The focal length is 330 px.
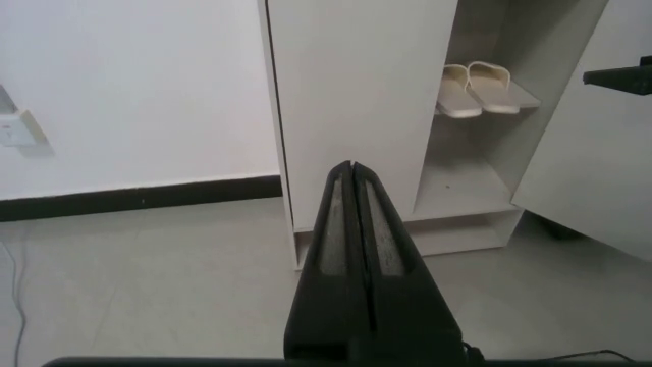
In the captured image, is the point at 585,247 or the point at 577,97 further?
the point at 585,247

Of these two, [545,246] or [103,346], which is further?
[545,246]

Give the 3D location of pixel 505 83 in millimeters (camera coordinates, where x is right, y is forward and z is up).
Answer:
(378, 681, 218)

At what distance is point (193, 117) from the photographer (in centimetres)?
79.5

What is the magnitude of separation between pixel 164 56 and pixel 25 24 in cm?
25.2

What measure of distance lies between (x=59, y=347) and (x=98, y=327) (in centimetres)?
7.4

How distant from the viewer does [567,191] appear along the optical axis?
0.657 m

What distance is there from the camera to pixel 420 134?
22.95 inches

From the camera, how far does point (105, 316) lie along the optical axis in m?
0.725

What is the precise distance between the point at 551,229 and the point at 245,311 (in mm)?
816

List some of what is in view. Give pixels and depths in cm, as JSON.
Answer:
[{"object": "white slippers", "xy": [488, 89], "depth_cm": 67.1}]

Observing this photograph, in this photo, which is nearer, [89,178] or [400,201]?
[400,201]

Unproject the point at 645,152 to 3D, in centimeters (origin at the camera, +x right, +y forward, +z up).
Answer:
(53.7, 54.4, 6.0)

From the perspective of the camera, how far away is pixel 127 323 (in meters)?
0.713

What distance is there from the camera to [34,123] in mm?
751

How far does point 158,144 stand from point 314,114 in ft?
1.639

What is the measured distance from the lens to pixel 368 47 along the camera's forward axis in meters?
0.470

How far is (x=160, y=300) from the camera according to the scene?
2.455 feet
